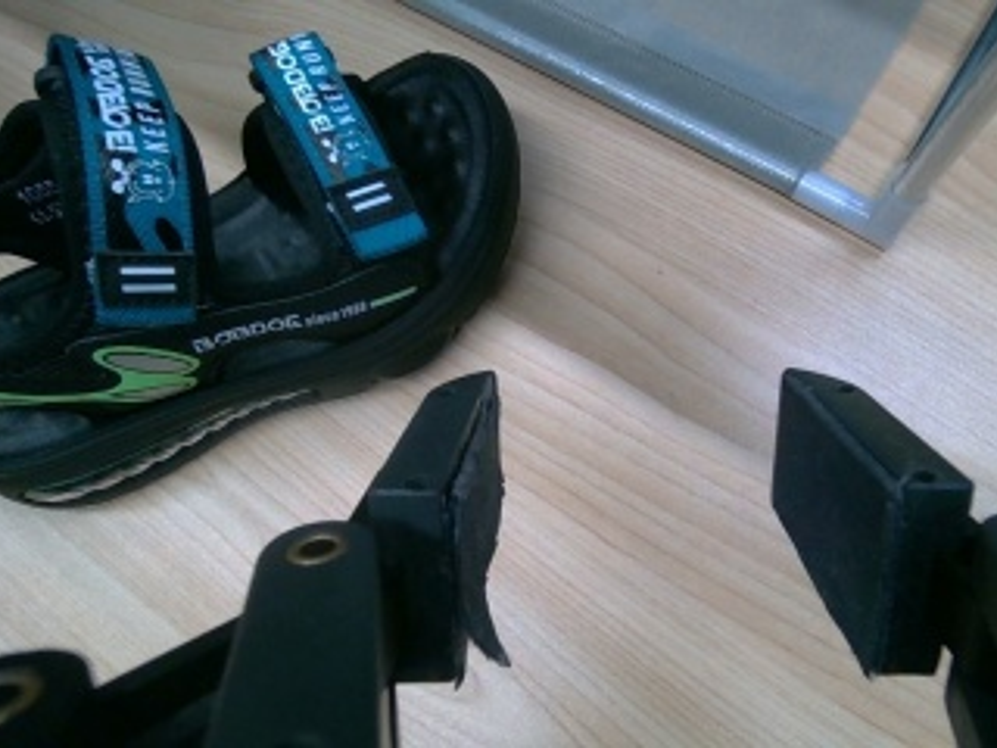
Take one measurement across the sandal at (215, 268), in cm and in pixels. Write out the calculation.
True size ≈ 14.1 cm
Edges: (18, 271), (501, 265)
Size in the image = √((501 − 18)² + (271 − 265)²) = 483 px
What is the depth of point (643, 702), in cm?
18.8
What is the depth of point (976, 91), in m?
0.154
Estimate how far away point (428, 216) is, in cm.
20.3
